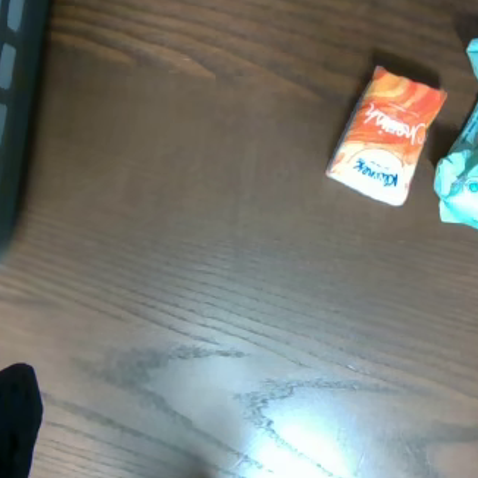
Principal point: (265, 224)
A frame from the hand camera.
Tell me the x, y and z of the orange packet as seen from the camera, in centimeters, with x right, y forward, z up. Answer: (6.5, 28.6, 3.7)
